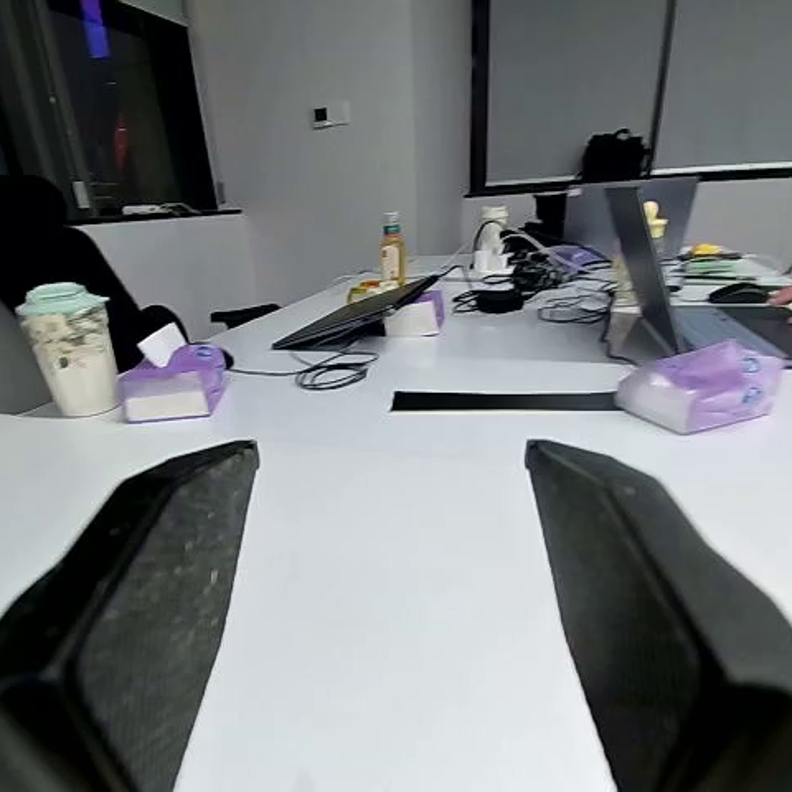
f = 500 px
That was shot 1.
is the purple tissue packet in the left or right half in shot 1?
right

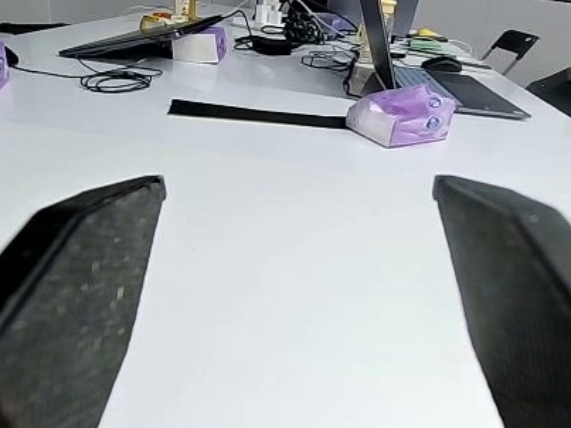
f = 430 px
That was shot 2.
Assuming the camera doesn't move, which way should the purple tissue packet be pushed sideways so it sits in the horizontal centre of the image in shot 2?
left

